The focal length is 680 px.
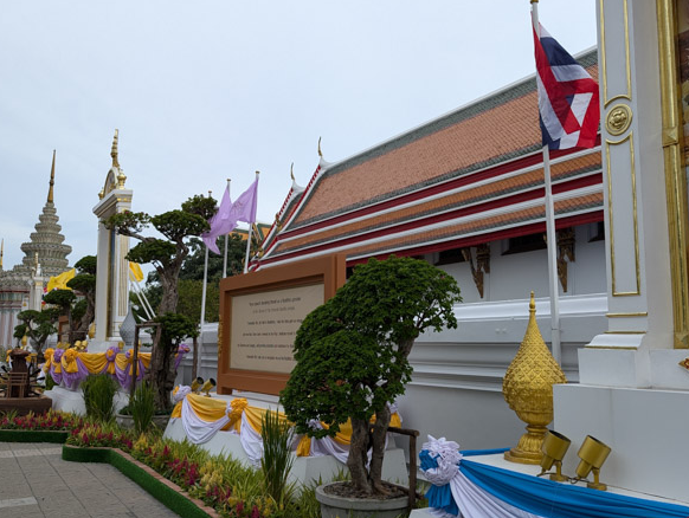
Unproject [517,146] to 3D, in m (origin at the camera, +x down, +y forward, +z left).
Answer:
(-2.21, 13.32, -3.37)

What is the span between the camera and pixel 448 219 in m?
13.7

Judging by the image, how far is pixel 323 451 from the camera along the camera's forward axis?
240 inches

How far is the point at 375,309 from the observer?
184 inches

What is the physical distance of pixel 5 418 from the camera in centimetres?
1181

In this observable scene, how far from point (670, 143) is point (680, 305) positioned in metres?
0.94

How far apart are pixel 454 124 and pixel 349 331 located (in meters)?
12.6

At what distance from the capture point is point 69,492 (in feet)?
24.3

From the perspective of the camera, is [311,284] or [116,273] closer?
[311,284]

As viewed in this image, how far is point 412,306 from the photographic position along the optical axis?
15.3 ft

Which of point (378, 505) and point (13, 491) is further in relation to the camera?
point (13, 491)

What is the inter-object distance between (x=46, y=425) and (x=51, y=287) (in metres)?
20.8

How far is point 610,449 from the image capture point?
12.0 feet

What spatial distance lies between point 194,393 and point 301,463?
12.9ft

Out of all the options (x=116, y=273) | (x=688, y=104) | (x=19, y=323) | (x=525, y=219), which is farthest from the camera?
(x=19, y=323)

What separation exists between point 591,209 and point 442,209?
375cm

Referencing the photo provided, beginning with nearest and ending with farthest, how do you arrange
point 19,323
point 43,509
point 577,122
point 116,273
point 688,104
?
point 688,104 < point 577,122 < point 43,509 < point 116,273 < point 19,323

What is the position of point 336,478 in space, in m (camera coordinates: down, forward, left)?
(1.91, 5.96, 0.07)

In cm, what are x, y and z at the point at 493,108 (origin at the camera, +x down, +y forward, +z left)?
(-341, 1539, -335)

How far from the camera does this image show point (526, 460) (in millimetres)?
4269

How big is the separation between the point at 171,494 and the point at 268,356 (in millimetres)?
1858

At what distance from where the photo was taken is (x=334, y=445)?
612cm

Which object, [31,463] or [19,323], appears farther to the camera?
[19,323]
